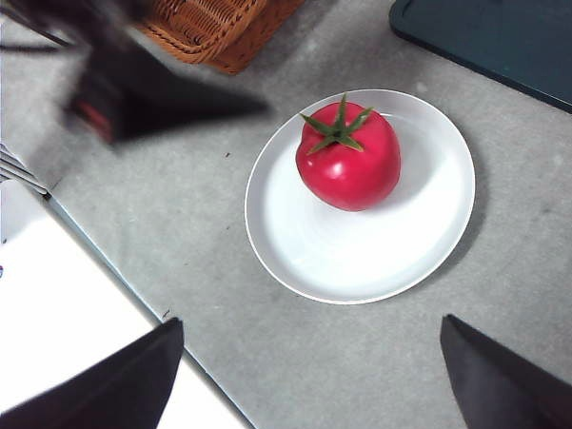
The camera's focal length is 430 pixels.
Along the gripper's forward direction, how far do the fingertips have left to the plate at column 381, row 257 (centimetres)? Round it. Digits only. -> 20
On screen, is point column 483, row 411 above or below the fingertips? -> below
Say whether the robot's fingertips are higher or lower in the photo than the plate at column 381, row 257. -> lower
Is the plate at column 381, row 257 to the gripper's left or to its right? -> right
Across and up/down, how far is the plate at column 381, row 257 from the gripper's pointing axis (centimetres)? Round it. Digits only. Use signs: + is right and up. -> 5, -7
